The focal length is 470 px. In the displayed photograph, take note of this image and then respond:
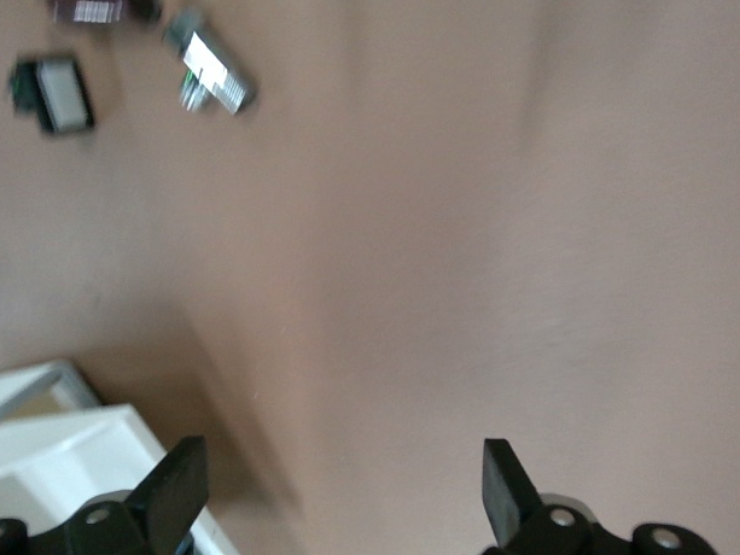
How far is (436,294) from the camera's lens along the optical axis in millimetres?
311

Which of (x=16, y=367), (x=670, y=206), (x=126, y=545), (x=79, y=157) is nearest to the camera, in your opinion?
(x=126, y=545)

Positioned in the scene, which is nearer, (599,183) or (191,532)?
(599,183)

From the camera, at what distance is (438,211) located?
28.5 centimetres

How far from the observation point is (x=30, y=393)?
45.1cm

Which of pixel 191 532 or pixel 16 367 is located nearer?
pixel 191 532

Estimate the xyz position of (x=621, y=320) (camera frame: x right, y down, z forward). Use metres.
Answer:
(0.149, 0.026, 0.275)

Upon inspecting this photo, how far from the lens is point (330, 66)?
0.270 meters

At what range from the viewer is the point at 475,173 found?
26.8 cm

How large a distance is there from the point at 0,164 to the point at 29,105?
0.324 ft

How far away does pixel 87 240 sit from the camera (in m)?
0.406

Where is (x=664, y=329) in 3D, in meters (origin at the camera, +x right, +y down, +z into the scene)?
(0.172, 0.031, 0.268)

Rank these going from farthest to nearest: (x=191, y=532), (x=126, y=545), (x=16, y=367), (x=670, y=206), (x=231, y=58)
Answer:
(x=16, y=367) > (x=191, y=532) > (x=231, y=58) > (x=670, y=206) > (x=126, y=545)

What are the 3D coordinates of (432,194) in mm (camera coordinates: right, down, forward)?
(38, -50, 282)

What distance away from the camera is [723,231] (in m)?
0.237

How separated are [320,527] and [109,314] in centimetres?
29.9

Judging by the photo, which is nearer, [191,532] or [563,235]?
[563,235]

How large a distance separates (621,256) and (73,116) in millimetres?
371

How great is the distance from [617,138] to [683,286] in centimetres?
9.2

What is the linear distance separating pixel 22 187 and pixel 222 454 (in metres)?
0.308

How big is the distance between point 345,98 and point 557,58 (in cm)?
11.5

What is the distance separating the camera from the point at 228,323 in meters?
0.389

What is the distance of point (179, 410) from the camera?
1.540 feet
